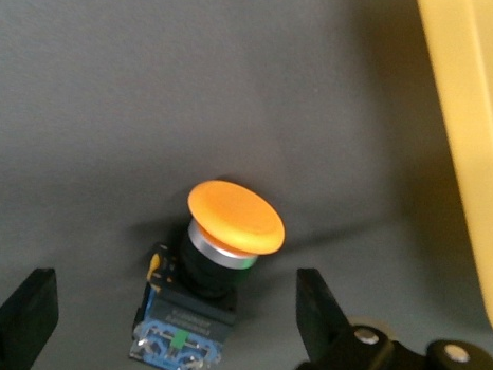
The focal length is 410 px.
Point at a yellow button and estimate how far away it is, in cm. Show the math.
Pixel: (233, 214)
Edges: (191, 191), (280, 245)
Apparent span = √((280 - 191)² + (245 - 191)²) = 104 px
Actual span ≈ 4.0 cm
Depth = focal length × actual span / apparent span = 410 × 4.0 / 104 = 15.8 cm
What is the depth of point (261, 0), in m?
0.151
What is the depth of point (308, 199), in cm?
17.5
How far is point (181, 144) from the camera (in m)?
0.169
